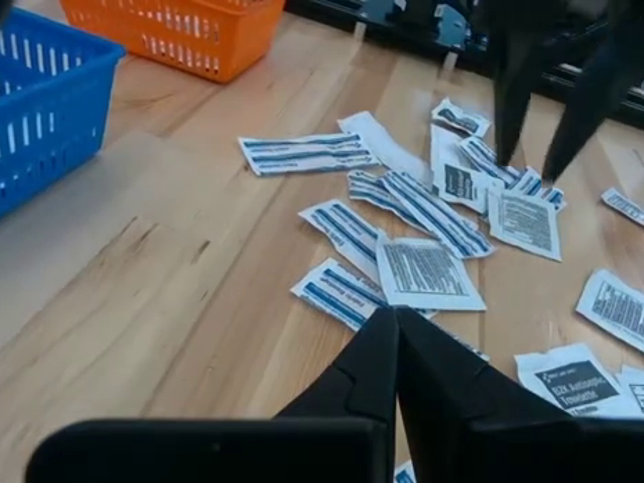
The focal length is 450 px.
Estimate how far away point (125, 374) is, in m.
0.157
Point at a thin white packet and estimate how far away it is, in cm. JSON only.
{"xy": [425, 278], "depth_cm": 23.3}
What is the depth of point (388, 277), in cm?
22.7
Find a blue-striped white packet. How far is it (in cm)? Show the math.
Location: (317, 152)
Edges: (246, 156), (371, 151)
Apparent size = sqrt((371 - 246)^2 + (156 - 151)^2) = 125 px
Real size ≈ 8.6 cm
Depth = focal length * real size / apparent size = 450 * 8.6 / 125 = 31.0 cm
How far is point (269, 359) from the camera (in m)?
0.176
